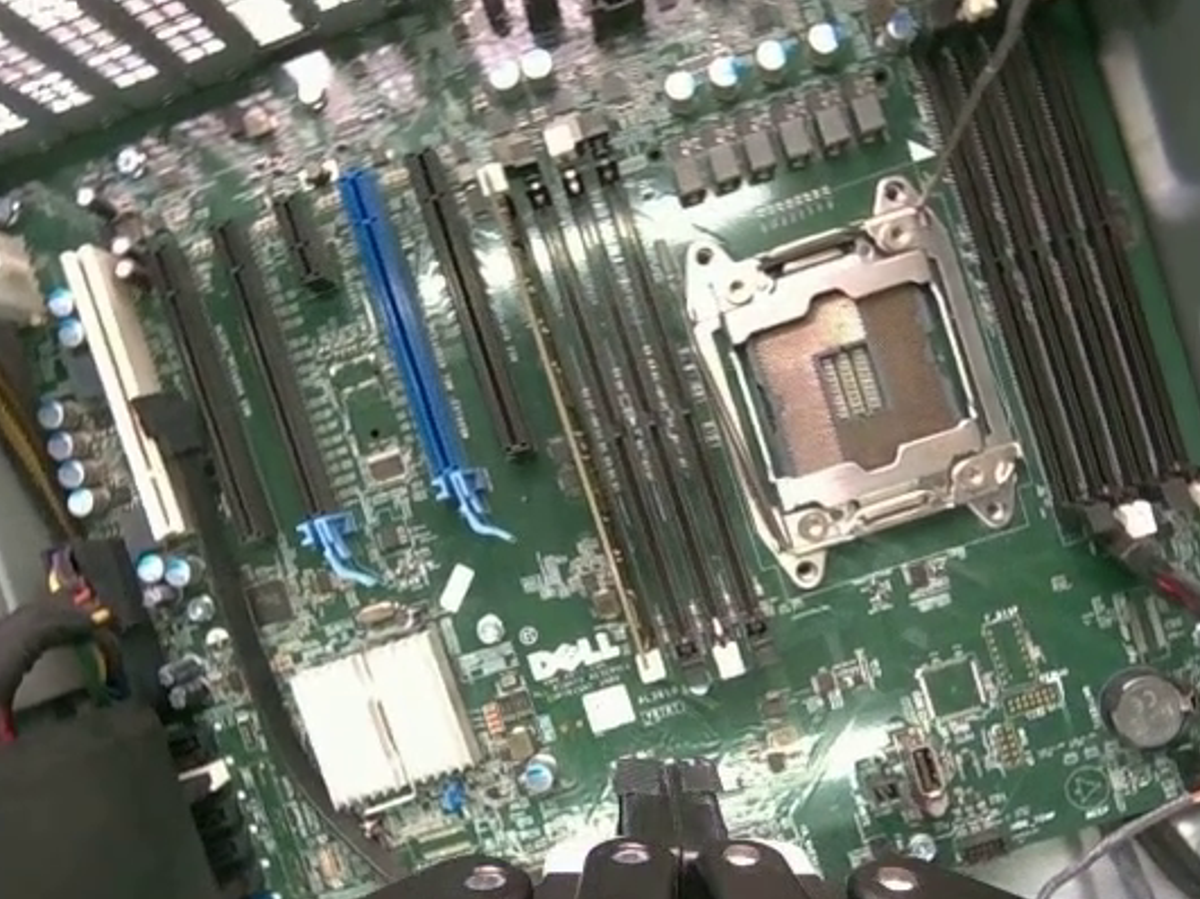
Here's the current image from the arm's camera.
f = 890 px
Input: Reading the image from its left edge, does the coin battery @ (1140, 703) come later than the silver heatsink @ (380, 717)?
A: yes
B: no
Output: A
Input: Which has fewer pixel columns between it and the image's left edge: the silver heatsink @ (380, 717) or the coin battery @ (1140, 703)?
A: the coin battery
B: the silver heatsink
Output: B
